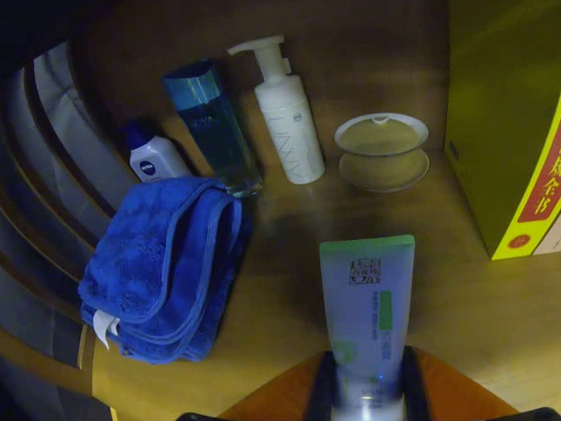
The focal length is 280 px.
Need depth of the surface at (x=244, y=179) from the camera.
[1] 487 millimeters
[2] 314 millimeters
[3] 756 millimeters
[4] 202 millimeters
[2]
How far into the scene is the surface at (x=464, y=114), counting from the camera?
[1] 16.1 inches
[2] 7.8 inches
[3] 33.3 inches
[2]
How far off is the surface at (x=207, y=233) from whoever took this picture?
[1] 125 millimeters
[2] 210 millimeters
[2]
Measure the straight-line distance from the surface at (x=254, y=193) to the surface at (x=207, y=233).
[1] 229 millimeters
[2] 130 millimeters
[2]
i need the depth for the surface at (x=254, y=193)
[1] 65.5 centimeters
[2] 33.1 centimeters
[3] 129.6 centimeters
[2]
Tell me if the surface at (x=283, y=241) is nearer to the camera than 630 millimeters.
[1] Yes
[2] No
[1]
